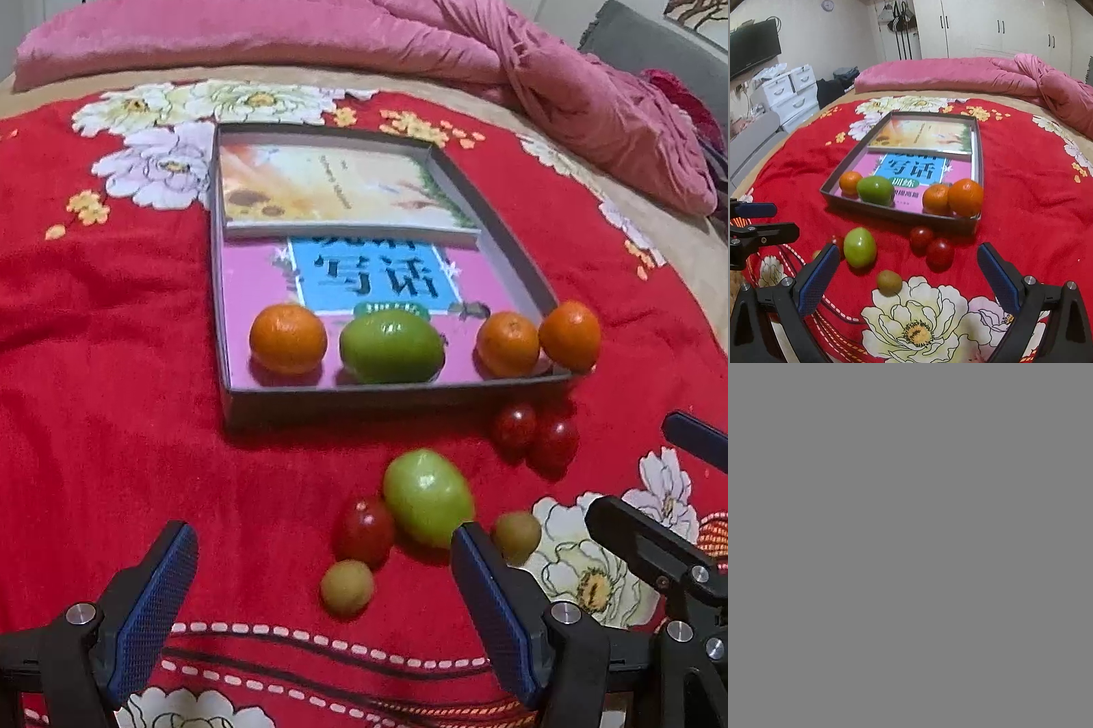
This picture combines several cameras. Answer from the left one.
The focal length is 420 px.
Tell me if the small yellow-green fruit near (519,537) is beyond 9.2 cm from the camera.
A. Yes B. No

A.

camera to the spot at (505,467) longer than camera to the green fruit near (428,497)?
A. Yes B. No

A.

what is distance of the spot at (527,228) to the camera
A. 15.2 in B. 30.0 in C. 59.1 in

A.

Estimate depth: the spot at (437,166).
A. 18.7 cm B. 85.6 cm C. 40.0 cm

C.

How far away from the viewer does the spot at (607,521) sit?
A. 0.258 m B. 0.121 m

B.

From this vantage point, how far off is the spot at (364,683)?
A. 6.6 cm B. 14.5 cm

B.

